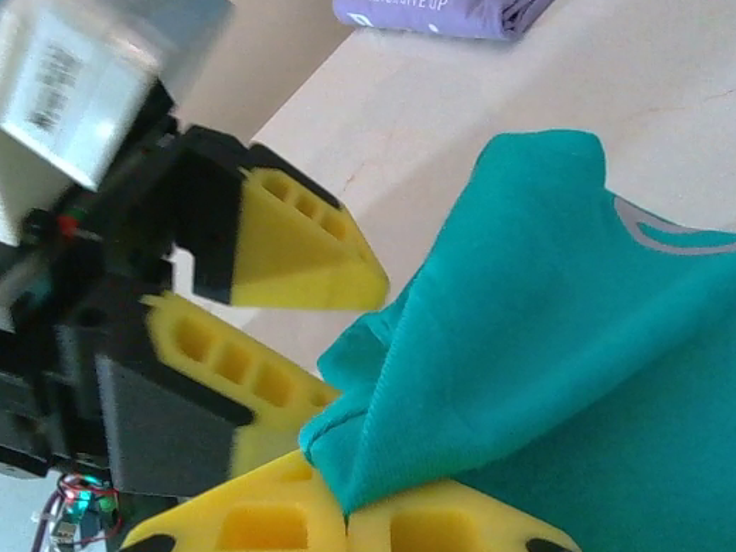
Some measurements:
> Could you estimate how far pixel (81, 292) is from the camera? (in centimeters) Leave out the unit.
14.8
> Would you say pixel (125, 469) lies more than 21 cm from where the camera is? Reply YES or NO.
NO
> Which is at a greater distance from the camera, pixel (238, 145) or pixel (590, 123)?
pixel (590, 123)
